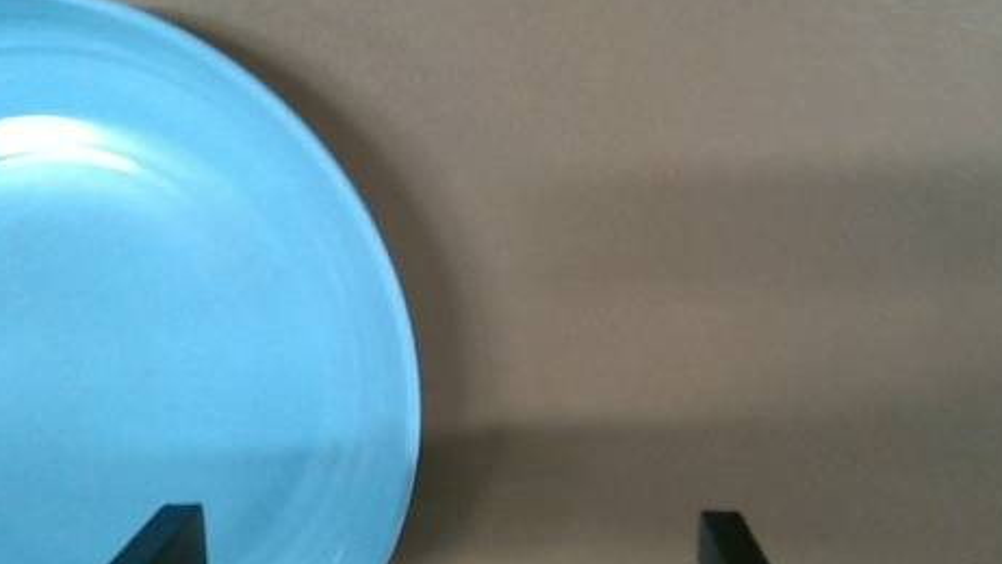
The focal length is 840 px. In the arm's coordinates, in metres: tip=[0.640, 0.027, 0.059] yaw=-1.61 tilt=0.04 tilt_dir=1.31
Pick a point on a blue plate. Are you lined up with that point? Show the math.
Blue plate: pixel (76, 354)
Going straight down, the gripper lands at: (482, 423)
Gap right in the picture ≈ -0.107 m
Gap up in the picture ≈ 0.021 m
Picture right, in the arm's axes = (cos(yaw), sin(yaw)) = (cos(-1.61), sin(-1.61)) = (-0.039, -0.999)
Picture up, in the arm's axes = (-sin(yaw), cos(yaw)) = (0.999, -0.039)
Move = gap right × picture right + gap up × picture up = -0.107 × (-0.039, -0.999) + 0.021 × (0.999, -0.039) = (0.025, 0.106) m
Goal = tip + move = (0.640, 0.027) + (0.025, 0.106) = (0.665, 0.133) m
Distance to move = √(0.025² + 0.106²) = 0.109 m
Lined up (within 0.02 m)? 0.109 ≥ 0.02, so no
